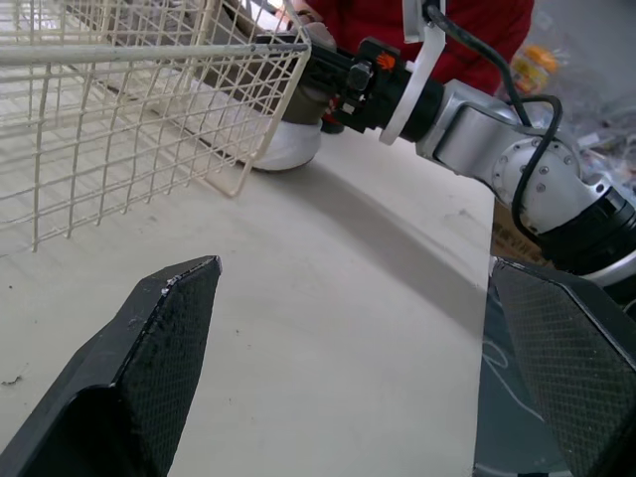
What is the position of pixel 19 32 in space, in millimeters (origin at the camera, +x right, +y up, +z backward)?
(-199, 136, -257)

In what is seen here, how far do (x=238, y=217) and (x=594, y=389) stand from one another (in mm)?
229

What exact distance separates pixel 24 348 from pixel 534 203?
0.299m

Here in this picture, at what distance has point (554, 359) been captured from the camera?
0.251 feet

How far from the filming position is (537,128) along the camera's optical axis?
274 mm

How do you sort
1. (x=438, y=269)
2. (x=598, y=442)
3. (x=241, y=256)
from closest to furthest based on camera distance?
(x=598, y=442)
(x=241, y=256)
(x=438, y=269)

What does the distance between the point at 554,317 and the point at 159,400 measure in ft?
0.249

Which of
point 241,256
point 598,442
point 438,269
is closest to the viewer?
point 598,442

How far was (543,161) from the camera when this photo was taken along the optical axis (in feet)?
0.863

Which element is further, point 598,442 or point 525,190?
point 525,190

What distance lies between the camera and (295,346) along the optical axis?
0.209 m

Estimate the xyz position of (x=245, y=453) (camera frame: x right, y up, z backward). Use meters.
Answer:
(-0.030, -0.087, -0.158)

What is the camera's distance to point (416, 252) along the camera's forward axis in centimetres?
34.1

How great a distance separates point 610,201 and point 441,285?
0.422 ft

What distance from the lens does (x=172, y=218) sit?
0.781 feet

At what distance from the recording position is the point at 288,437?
17.1 cm

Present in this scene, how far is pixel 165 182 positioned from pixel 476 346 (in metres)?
0.243

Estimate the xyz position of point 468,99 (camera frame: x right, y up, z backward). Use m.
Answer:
(0.107, 0.100, -0.282)

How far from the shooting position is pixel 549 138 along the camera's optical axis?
25.8 cm

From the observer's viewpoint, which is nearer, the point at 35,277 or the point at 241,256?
the point at 35,277

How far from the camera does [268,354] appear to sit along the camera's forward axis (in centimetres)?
19.8

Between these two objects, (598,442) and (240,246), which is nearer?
(598,442)

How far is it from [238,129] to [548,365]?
0.758 feet
